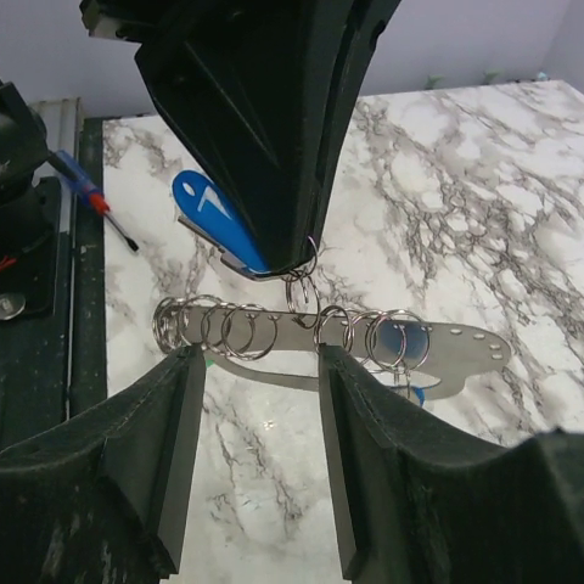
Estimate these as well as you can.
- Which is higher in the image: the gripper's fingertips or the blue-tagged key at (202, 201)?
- The blue-tagged key at (202, 201) is higher in the image.
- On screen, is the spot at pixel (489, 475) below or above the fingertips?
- The spot at pixel (489, 475) appears below the fingertips in the picture.
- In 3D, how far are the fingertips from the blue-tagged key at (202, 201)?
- Looks like 57 millimeters.
